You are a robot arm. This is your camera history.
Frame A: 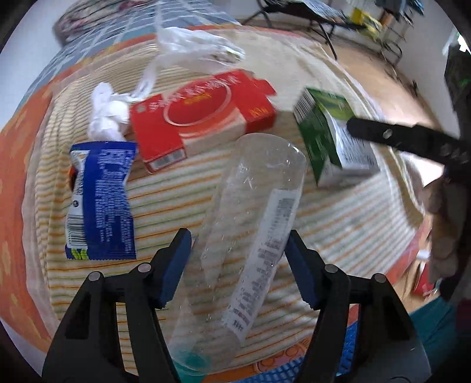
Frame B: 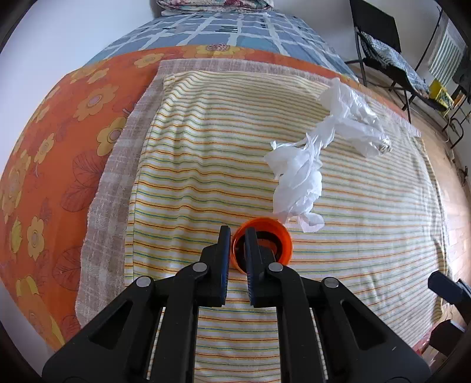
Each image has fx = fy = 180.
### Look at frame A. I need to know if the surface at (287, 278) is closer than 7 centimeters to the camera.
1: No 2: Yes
1

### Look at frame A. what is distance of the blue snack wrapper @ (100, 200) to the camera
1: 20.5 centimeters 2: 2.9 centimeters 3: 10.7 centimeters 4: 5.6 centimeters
3

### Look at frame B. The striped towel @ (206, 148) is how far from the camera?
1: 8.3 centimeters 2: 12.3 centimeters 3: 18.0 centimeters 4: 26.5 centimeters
3

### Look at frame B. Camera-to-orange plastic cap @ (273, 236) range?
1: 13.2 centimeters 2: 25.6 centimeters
1

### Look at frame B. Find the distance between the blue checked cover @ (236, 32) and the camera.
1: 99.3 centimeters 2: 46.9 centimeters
2

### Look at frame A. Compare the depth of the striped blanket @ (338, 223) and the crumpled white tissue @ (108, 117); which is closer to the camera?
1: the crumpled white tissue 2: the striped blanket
1

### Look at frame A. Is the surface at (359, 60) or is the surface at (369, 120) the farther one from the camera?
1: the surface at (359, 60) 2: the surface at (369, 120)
1

